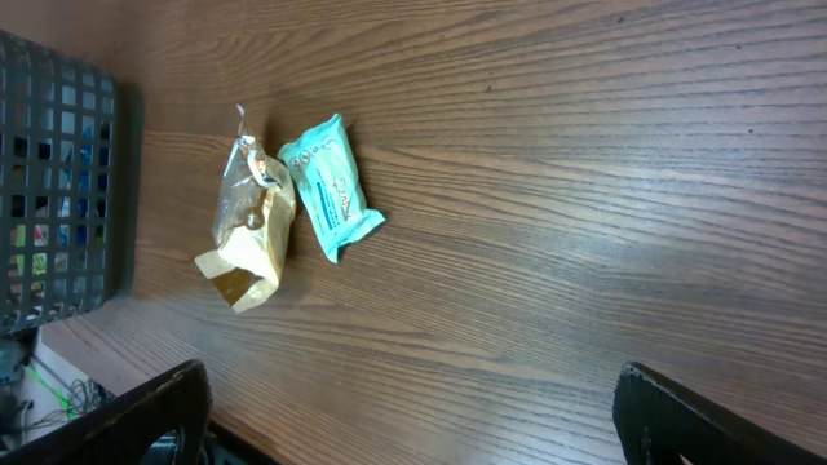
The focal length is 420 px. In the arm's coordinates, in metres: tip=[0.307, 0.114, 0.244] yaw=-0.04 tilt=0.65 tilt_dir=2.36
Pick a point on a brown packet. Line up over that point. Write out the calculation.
Brown packet: at (242, 266)
Spot straight below the gripper: (574, 275)
Offset right in the image ~ -0.298 m
Offset up in the image ~ -0.004 m
Image right, in the arm's axes = (cos(yaw), sin(yaw)) = (cos(-0.04), sin(-0.04)) = (0.999, -0.040)
Image up, in the arm's axes = (-sin(yaw), cos(yaw)) = (0.040, 0.999)
Move = offset right * image right + offset up * image up = -0.298 * (0.999, -0.040) + (-0.004) * (0.040, 0.999) = (-0.298, 0.008) m
Target = tip + move = (0.307, 0.114) + (-0.298, 0.008) = (0.009, 0.122) m
Length of the move = sqrt((-0.298)**2 + 0.008**2) = 0.298 m
Lined up before the move (within 0.02 m)? 0.298 >= 0.02, so no
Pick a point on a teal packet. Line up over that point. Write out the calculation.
Teal packet: at (317, 156)
Spot straight below the gripper: (574, 275)
Offset right in the image ~ -0.230 m
Offset up in the image ~ 0.104 m
Image right, in the arm's axes = (cos(yaw), sin(yaw)) = (cos(-0.04), sin(-0.04)) = (0.999, -0.040)
Image up, in the arm's axes = (-sin(yaw), cos(yaw)) = (0.040, 0.999)
Move = offset right * image right + offset up * image up = -0.230 * (0.999, -0.040) + 0.104 * (0.040, 0.999) = (-0.226, 0.113) m
Target = tip + move = (0.307, 0.114) + (-0.226, 0.113) = (0.081, 0.227) m
Length of the move = sqrt((-0.226)**2 + 0.113**2) = 0.253 m
Lined up before the move (within 0.02 m)? 0.253 >= 0.02, so no
